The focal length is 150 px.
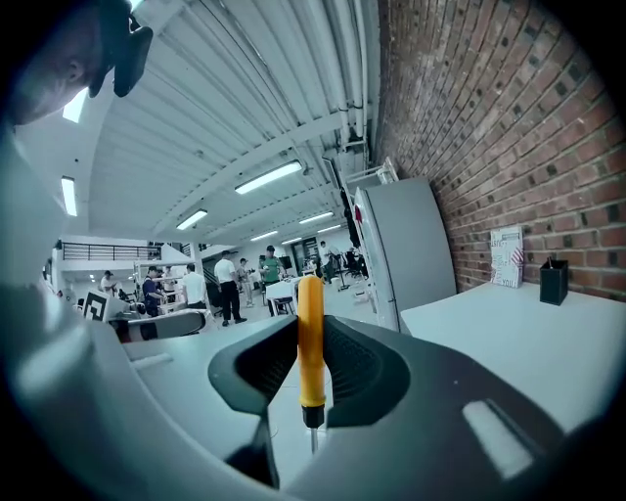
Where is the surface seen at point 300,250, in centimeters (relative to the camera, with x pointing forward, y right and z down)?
(464.0, -37.2, 19.8)

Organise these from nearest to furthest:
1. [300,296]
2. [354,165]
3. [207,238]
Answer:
[300,296]
[354,165]
[207,238]

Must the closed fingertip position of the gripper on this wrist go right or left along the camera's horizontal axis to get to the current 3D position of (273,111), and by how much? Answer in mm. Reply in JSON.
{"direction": "left", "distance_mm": 472}

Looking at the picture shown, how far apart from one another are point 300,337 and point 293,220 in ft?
14.354

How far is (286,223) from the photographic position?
4.392 meters

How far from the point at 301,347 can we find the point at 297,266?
4615mm

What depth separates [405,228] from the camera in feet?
2.998

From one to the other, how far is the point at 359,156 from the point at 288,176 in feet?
4.882

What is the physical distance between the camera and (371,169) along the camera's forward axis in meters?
1.500

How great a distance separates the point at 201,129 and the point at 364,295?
3.702 meters

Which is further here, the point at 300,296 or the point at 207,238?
the point at 207,238

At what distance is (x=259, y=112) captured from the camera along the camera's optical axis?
1365mm

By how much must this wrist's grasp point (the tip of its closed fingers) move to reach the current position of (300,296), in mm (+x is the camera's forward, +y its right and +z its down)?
(5, -2, -13)

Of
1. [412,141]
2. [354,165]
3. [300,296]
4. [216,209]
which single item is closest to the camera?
[300,296]

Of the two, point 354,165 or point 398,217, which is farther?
point 354,165

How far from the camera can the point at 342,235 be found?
15.035 feet

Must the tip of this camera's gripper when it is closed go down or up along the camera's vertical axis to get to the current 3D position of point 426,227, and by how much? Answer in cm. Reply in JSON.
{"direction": "up", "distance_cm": 17.4}

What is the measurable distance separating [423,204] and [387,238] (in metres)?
0.370

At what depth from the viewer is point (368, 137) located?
1.976m

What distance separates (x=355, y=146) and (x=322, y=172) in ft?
3.991

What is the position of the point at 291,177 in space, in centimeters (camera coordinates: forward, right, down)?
(297.2, -43.8, -143.7)

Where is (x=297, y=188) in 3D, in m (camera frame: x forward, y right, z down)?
(3.483, -0.360, -1.391)

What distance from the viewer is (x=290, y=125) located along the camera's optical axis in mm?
1688

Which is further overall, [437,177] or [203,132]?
[203,132]

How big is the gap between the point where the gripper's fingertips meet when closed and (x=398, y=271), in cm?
100.5

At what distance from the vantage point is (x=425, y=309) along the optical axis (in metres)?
0.539

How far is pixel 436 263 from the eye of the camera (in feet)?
2.774
